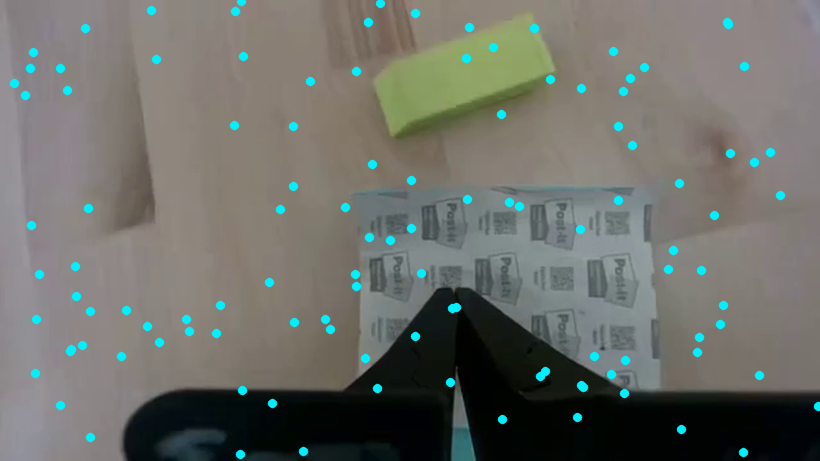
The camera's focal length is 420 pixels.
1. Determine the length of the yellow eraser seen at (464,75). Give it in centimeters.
5.1 cm.
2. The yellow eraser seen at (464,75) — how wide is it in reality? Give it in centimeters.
2.1 cm.
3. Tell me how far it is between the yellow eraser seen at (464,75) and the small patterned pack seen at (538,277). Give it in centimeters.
6.2 cm.
